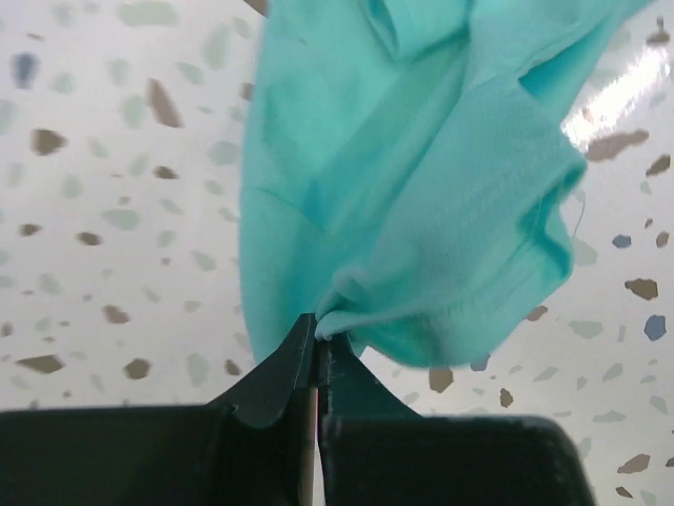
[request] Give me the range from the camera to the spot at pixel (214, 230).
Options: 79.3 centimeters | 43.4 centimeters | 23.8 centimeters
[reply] 23.8 centimeters
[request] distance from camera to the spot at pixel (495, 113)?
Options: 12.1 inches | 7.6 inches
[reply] 7.6 inches
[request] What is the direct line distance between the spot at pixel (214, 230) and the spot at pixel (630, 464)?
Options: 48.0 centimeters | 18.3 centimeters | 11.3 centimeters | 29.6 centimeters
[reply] 29.6 centimeters
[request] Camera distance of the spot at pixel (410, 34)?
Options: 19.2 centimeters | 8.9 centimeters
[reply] 19.2 centimeters
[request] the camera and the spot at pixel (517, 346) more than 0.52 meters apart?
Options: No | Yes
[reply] No
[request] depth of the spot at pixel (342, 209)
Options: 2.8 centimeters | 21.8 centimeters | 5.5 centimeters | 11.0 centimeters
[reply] 21.8 centimeters
